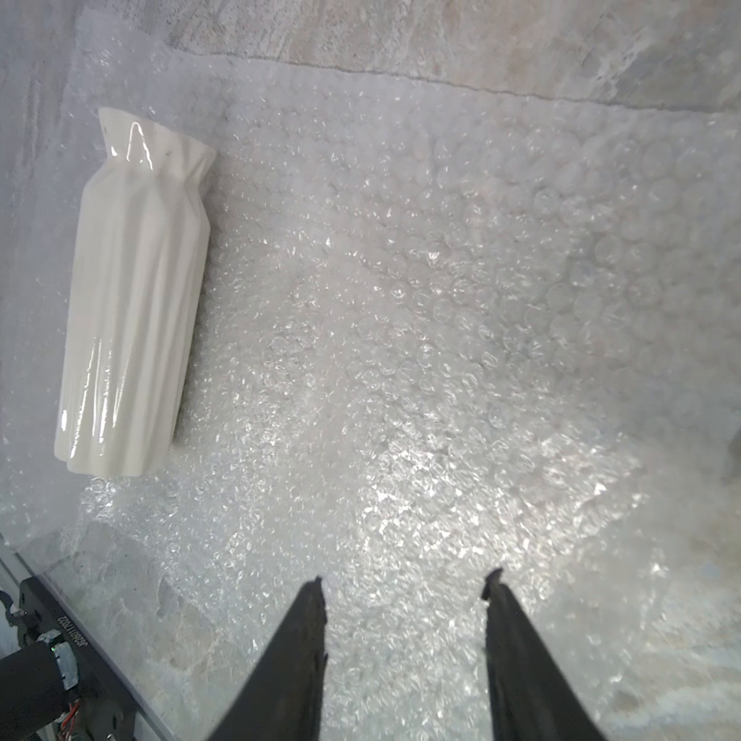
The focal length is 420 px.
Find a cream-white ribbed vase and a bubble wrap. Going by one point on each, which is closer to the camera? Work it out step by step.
Cream-white ribbed vase: at (142, 235), depth ≈ 22.3 cm
Bubble wrap: at (513, 291), depth ≈ 16.8 cm
Compare the depths: 16.8 < 22.3
Answer: bubble wrap
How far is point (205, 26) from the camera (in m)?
0.251
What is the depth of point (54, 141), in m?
0.351
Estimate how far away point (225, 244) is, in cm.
25.1
